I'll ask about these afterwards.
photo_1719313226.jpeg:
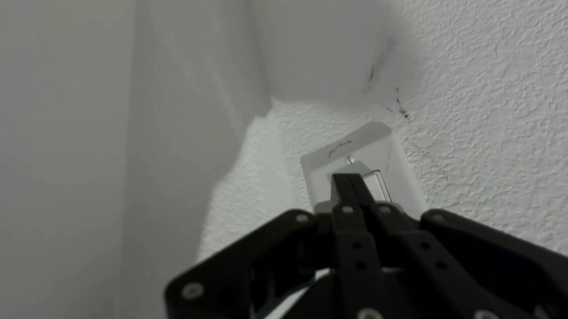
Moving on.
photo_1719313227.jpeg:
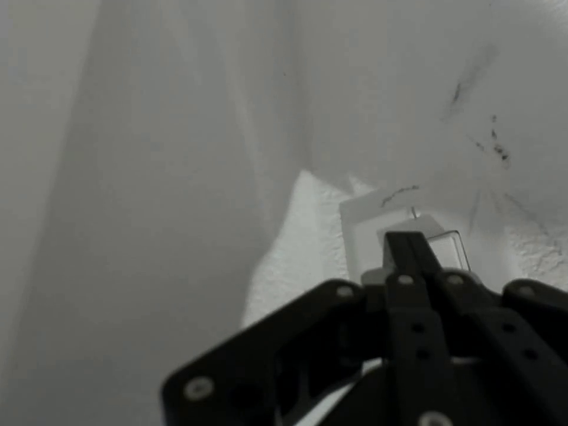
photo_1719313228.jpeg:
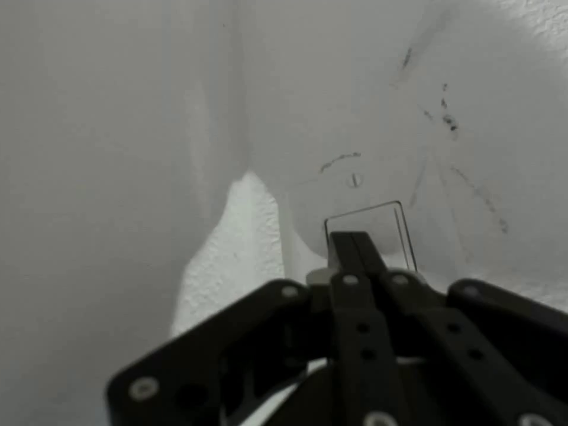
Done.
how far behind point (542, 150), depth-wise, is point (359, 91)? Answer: It's 4.7cm farther away.
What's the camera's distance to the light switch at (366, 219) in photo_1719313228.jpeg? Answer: It's 18.8cm away.
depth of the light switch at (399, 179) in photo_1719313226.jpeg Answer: About 20.8cm.
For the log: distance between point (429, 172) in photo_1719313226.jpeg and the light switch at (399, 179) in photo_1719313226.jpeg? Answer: Around 1.8cm.
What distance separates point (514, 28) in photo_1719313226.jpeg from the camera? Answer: Estimated at 19.8cm.
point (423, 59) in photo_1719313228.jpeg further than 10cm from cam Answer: Yes
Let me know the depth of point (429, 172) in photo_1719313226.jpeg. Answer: 20.1cm or so.
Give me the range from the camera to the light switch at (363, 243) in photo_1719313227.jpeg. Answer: 21.4cm from the camera.
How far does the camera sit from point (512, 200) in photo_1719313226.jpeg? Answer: I'd say 17.2cm.
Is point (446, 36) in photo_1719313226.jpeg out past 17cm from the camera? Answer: Yes
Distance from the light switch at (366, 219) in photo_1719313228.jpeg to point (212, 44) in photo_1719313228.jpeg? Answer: Approximately 15.1cm.
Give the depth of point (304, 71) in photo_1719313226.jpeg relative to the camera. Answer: Approximately 28.5cm.
